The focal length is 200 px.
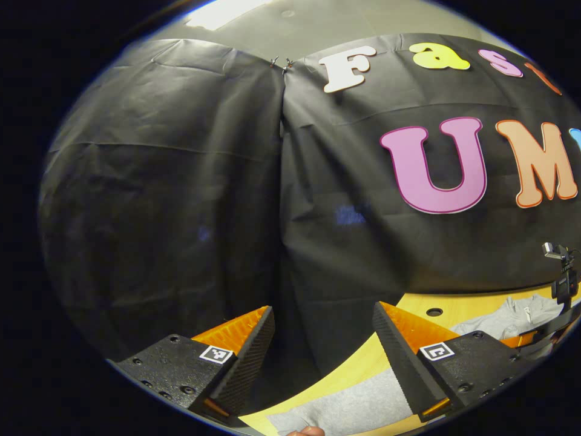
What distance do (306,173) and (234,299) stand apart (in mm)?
562

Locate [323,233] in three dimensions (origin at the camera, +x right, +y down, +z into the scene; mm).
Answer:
(121, 65, 705)

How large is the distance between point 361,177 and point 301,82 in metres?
0.638

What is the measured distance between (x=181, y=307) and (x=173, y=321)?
2.07 inches

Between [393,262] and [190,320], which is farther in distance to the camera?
[393,262]

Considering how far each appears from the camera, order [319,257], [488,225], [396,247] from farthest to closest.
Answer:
[319,257] > [396,247] > [488,225]

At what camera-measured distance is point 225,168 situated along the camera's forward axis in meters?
0.533

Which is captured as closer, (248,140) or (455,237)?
(455,237)

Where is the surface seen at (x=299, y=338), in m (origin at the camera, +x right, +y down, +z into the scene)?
(0.017, 0.589, 0.692)

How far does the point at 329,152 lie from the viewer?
670mm

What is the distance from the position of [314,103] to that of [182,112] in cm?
53.6

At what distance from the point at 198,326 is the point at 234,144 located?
1.976 ft

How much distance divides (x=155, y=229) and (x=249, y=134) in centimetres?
45.8

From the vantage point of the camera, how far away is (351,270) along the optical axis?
2.130 feet

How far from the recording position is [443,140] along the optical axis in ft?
1.320

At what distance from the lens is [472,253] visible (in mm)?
388

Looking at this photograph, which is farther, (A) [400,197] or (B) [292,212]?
(B) [292,212]

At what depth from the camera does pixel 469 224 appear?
38.9cm

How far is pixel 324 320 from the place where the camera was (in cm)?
67.4

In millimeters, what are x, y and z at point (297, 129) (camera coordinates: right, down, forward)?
(16, -413, 728)

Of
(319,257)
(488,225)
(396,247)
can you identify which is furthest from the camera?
(319,257)

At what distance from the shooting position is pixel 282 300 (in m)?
0.682

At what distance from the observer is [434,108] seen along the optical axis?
39.4 centimetres
